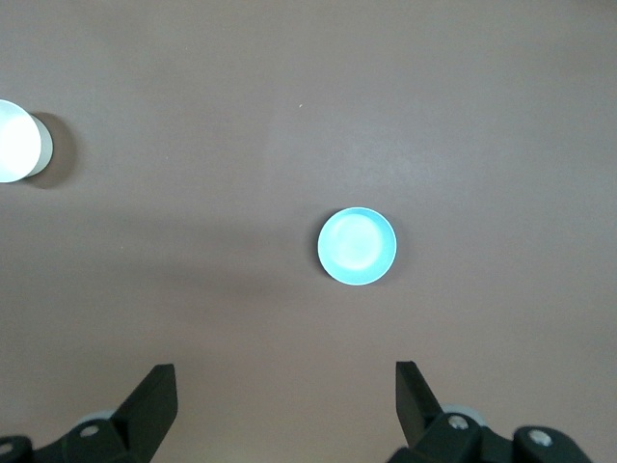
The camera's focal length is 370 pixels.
Give me the depth of point (x=447, y=180). (in centimetres) Number only.
=> 60.2
please estimate depth for point (x=277, y=422)
(in centimetres) Number only.
=> 65.6
How long would a straight line from point (x=277, y=422) to point (x=103, y=339) be? (in centimetres) Number only.
=> 33.5
Tell me the distance from the viewpoint to point (x=232, y=335). (in centimetres) Number only.
=> 63.6
Quick one: depth of point (x=576, y=165)? (in centimetres) Number only.
=> 59.7
Looking at this photo, what's the depth of point (x=27, y=185)? (in centimetres) Number only.
=> 60.7
Tell me how far into the scene point (x=103, y=339) sits, measured from the camera. (in centimetres) Number only.
=> 63.9
Estimate the camera's range to point (x=590, y=364). (in centimetres) Number only.
=> 63.9
